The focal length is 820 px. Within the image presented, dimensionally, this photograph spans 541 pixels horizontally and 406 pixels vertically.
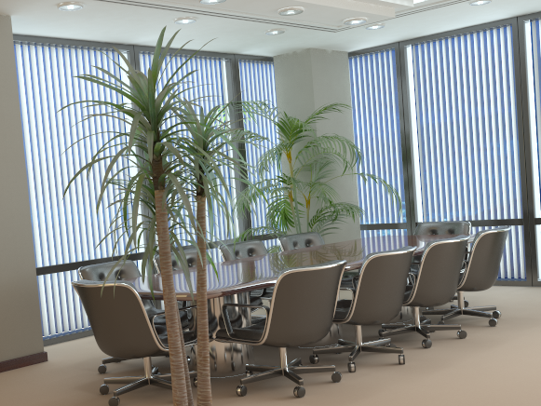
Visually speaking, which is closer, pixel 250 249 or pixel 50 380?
pixel 50 380

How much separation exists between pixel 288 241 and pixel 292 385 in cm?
304

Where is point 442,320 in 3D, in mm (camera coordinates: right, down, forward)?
(1522, 1048, 7341)

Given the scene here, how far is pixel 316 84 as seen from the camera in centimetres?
1035

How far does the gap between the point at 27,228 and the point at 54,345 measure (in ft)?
4.80

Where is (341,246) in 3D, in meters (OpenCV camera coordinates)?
(0.68, 0.42, 8.01)

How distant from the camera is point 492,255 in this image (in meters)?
7.28

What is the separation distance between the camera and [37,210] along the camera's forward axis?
8.10 metres

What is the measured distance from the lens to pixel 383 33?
32.1 ft

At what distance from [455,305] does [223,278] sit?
2869mm

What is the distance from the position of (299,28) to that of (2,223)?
3829mm

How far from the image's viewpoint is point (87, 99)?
28.4 feet

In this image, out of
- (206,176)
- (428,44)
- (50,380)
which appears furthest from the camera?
(428,44)

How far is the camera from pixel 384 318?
19.8 ft

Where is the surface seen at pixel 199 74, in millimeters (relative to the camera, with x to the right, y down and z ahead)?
(-852, -1527, 9886)

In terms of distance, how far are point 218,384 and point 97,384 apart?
3.21ft

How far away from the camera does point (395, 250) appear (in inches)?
235

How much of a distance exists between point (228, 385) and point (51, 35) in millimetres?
4172

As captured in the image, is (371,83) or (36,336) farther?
(371,83)

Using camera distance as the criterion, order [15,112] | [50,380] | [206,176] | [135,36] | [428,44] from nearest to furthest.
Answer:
[206,176], [50,380], [15,112], [135,36], [428,44]

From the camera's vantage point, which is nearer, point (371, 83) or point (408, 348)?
point (408, 348)

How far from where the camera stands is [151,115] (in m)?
3.22

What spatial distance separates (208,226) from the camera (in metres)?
9.87
